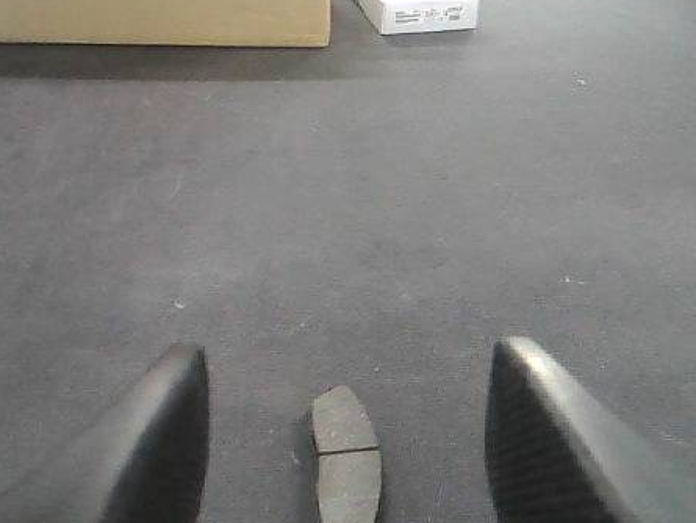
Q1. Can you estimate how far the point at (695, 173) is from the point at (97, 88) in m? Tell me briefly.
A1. roughly 0.633 meters

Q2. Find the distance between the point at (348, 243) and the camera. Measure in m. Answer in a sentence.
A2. The point at (348, 243) sits about 0.604 meters away.

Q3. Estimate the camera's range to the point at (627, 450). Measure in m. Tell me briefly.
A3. 0.090 meters, roughly.

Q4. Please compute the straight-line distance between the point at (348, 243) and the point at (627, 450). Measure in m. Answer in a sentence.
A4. I'd say 0.517 meters.

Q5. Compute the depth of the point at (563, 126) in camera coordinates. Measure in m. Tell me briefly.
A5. Estimated at 0.797 meters.

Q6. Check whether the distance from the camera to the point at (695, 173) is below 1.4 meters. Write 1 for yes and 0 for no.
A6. 1

